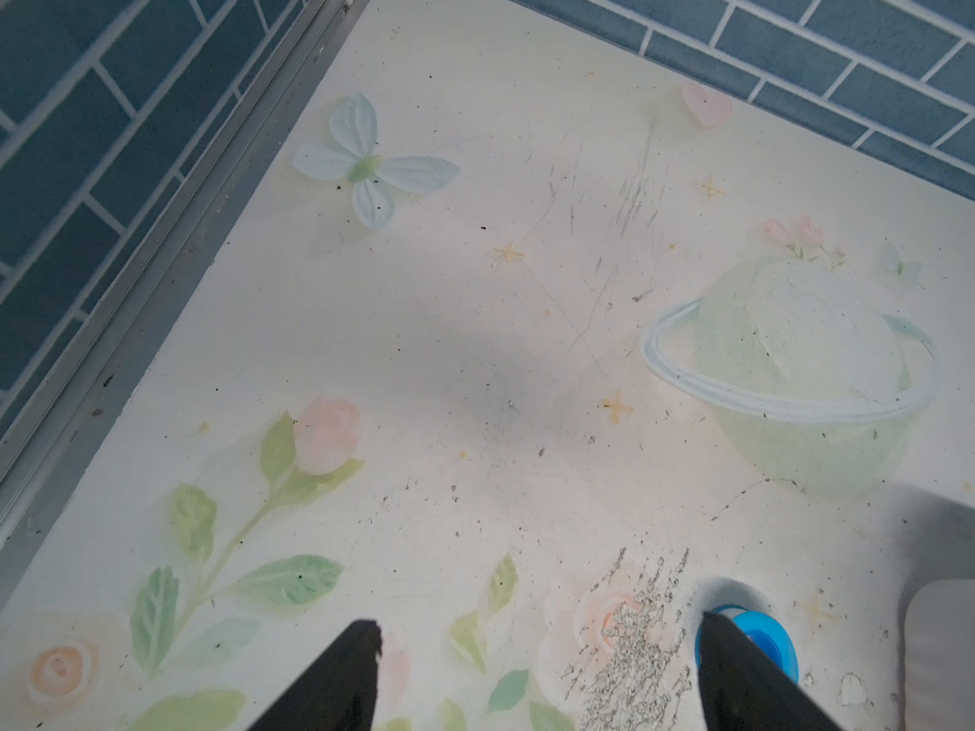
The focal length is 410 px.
Operator: How far does the hand need to go straight ahead to be even with the blue sealing tape at x=777, y=637? In centimetres, please.
Robot: approx. 9.7 centimeters
Operator: Need to align with the blue sealing tape at x=777, y=637: what's my horizontal and vertical correction? In centimetres, please.
Robot: 14.6 centimeters right / 15.0 centimeters down
